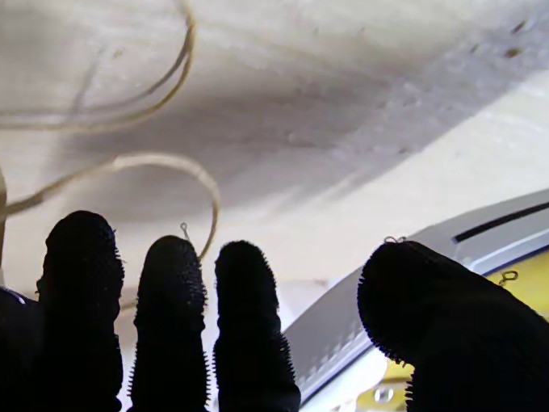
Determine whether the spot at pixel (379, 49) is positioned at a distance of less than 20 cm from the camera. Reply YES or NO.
NO
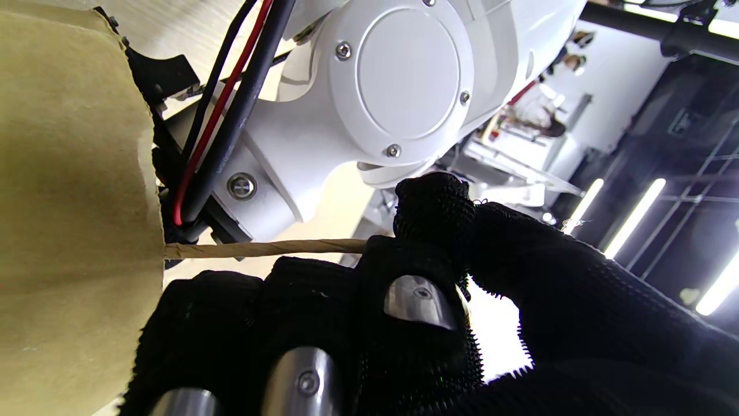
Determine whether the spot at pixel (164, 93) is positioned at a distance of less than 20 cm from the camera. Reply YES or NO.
YES
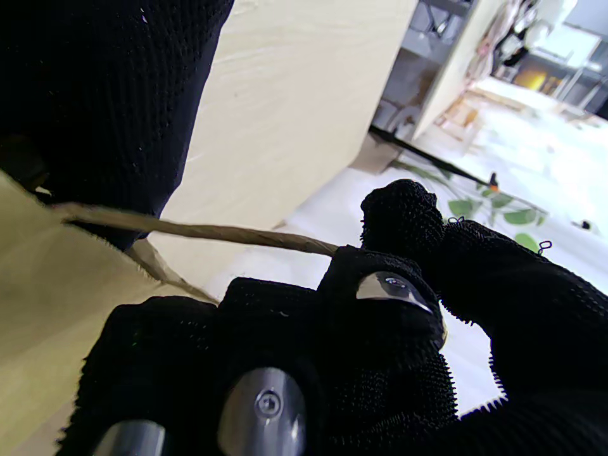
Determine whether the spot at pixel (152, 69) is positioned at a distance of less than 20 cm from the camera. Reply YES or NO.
YES
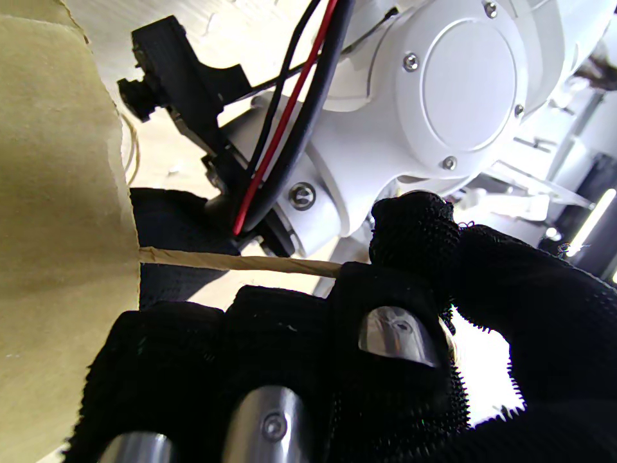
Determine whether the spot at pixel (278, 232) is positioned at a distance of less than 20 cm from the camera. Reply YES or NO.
YES
